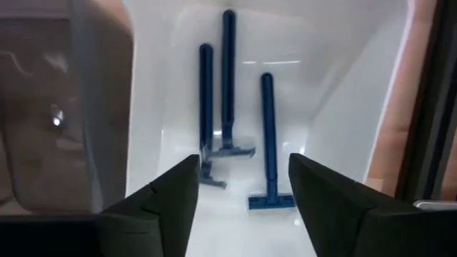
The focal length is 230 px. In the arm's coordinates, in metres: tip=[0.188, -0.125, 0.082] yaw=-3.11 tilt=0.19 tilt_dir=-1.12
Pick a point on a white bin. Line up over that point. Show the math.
White bin: pixel (325, 43)
Spot straight below the gripper: (248, 130)
Gap right in the image ~ 0.058 m
Gap up in the image ~ 0.071 m
Image right, in the arm's axes = (cos(yaw), sin(yaw)) = (cos(-3.11), sin(-3.11)) = (-1.000, -0.032)
Image up, in the arm's axes = (-sin(yaw), cos(yaw)) = (0.032, -1.000)
Move = gap right * image right + gap up * image up = 0.058 * (-1.000, -0.032) + 0.071 * (0.032, -1.000) = (-0.056, -0.073) m
Goal = tip + move = (0.188, -0.125) + (-0.056, -0.073) = (0.132, -0.198) m
Length of the move = sqrt((-0.056)**2 + (-0.073)**2) = 0.092 m
Already lined up (within 0.02 m)? 0.092 >= 0.02, so no
